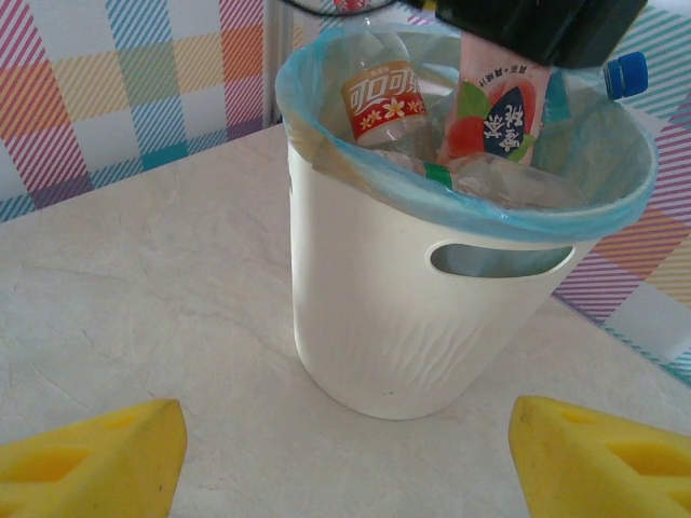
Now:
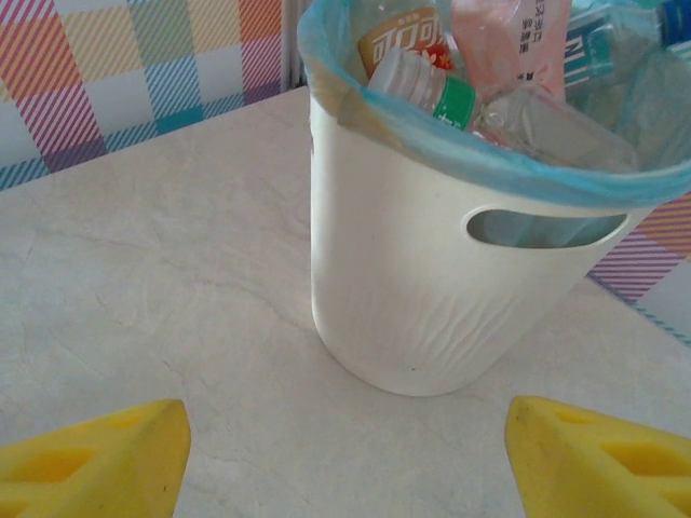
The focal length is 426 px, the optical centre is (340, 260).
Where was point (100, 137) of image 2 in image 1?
[87, 174]
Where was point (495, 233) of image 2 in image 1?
[456, 265]
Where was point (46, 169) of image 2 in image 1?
[33, 206]
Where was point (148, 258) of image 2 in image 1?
[134, 291]
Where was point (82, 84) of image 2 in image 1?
[70, 124]
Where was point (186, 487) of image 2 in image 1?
[172, 517]
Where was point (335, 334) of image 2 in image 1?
[317, 361]
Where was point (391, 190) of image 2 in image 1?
[362, 228]
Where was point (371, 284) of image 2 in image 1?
[349, 313]
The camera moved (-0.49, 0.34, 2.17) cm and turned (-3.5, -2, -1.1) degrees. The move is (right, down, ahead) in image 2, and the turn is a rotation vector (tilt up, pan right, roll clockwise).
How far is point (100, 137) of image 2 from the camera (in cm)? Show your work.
Same point in image 1: (87, 174)
Lens distortion: small
Without the rotation = (87, 174) rotated by (3.5, 2, 1.1) degrees = (105, 144)
Parallax in y = 144 − 137 = 7 px, too small to triangulate
Depth by eye ≈ 65.5 cm
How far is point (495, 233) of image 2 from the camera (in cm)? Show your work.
Same point in image 1: (456, 265)
Lens distortion: small
Without the rotation = (456, 265) rotated by (3.5, 2, 1.1) degrees = (472, 241)
Parallax in x = 472 − 495 = -23 px
Pixels from centre = 472 − 340 = 132 px
Depth = (focal length × move right − pixels from centre × move ahead) ÷ parallax = (426 × (-0.49) − 132 × 2.17) ÷ (-23) = (-208.74 − 286.44) ÷ (-23) = -495.18 ÷ (-23) = 21.5 cm
